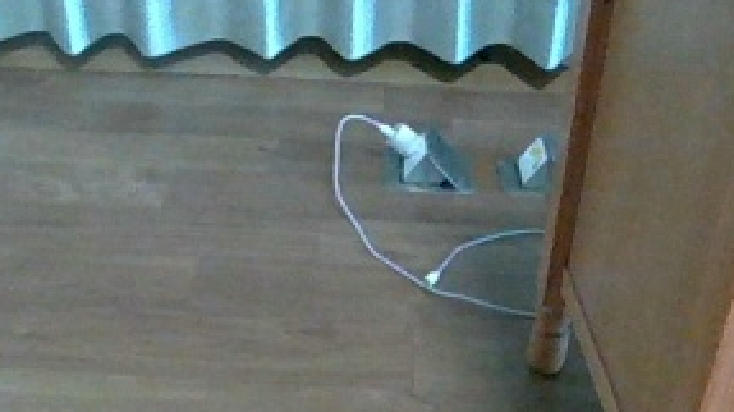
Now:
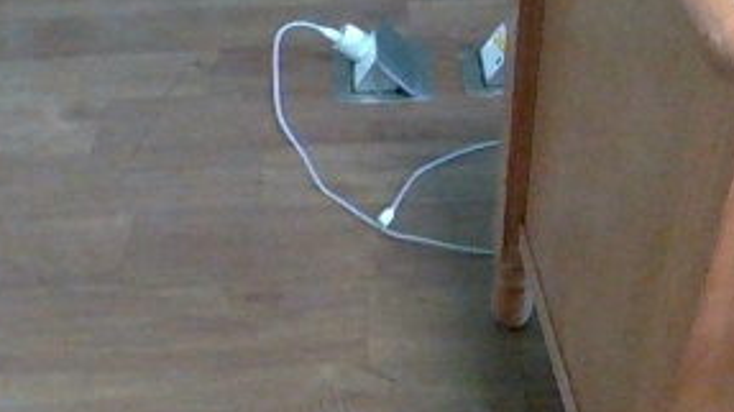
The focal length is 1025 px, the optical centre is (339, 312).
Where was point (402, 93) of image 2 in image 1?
[448, 186]
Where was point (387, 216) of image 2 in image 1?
[433, 277]
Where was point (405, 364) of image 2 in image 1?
[447, 395]
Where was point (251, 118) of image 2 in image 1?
[309, 194]
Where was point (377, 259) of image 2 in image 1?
[423, 311]
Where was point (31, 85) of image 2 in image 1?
[108, 151]
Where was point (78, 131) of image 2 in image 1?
[149, 191]
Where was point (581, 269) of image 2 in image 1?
[632, 265]
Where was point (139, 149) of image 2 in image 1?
[206, 209]
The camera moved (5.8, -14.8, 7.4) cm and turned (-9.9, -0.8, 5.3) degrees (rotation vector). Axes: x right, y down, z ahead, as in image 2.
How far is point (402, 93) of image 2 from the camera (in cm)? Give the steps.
Match in image 1: (448, 186)
Lens distortion: small
Without the rotation = (448, 186) rotated by (9.9, 0.8, -5.3) degrees = (446, -10)
Parallax in y = -10 - 93 = -103 px
Pixels from centre = -10 - 312 = -322 px
Depth = (focal length · move down - pixels from centre · move ahead) / parallax = (1025 · (-14.8) - (-322) · 7.4) / (-103) = (-15170 - (-2382.8)) / (-103) = -12787.2 / (-103) = 124.1 cm
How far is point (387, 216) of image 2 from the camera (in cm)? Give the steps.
Match in image 1: (433, 277)
Lens distortion: small
Without the rotation = (433, 277) rotated by (9.9, 0.8, -5.3) degrees = (438, 87)
Parallax in y = 87 - 216 = -129 px
Pixels from centre = 87 - 312 = -225 px
Depth = (focal length · move down - pixels from centre · move ahead) / parallax = (1025 · (-14.8) - (-225) · 7.4) / (-129) = (-15170 - (-1665)) / (-129) = -13505 / (-129) = 104.7 cm
